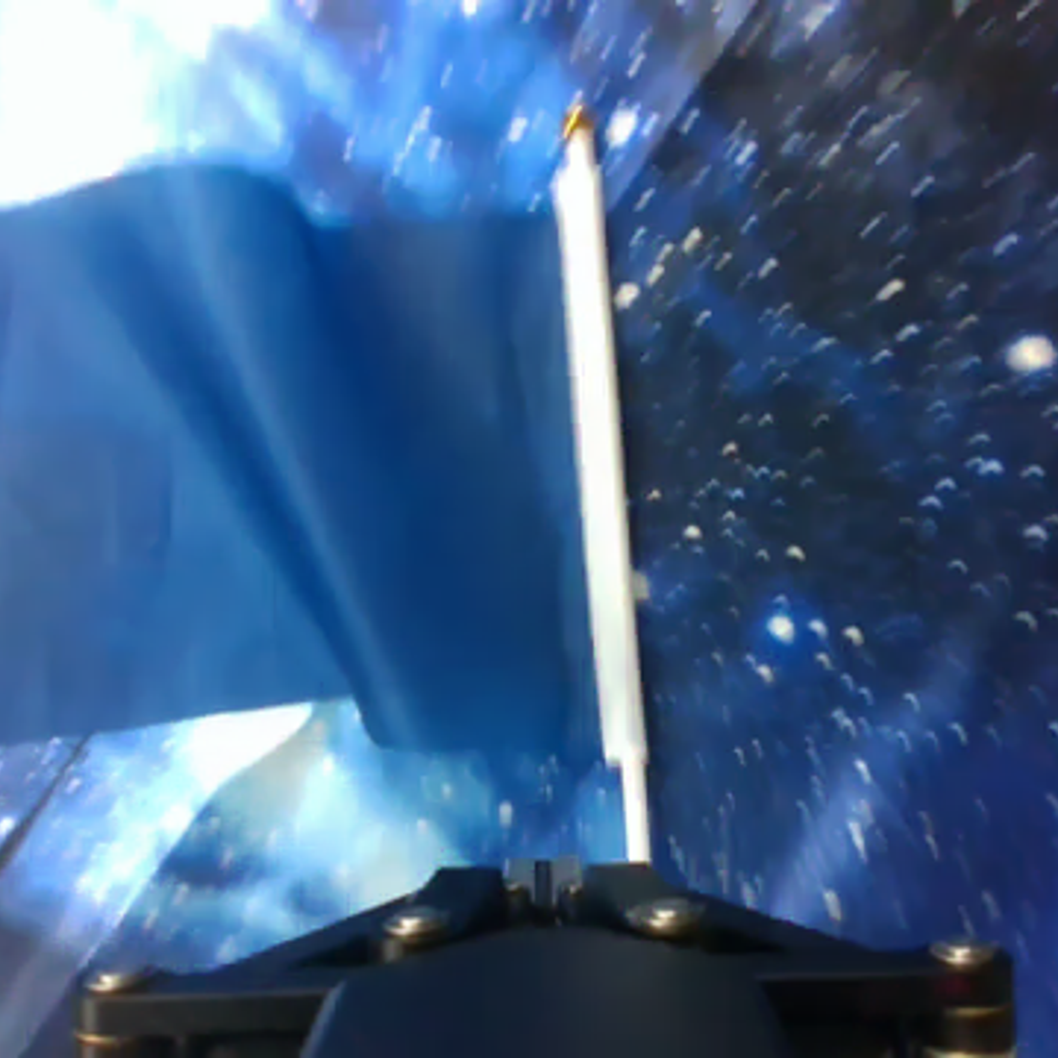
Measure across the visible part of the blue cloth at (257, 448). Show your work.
Real size ≈ 12.9 cm
Endpoints: (235, 170), (278, 703)
Size in the image = √((278 - 235)² + (703 - 170)²) = 535 px
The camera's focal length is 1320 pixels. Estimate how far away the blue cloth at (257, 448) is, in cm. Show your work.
Distance = focal length × real size / size in the image = 1320 × 12.9 / 535 = 31.8 cm
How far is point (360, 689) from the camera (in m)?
0.30
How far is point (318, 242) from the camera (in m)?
0.33
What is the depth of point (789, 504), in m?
0.33
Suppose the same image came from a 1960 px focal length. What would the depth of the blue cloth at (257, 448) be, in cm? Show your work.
Distance = focal length × real size / size in the image = 1960 × 12.9 / 535 = 47.3 cm
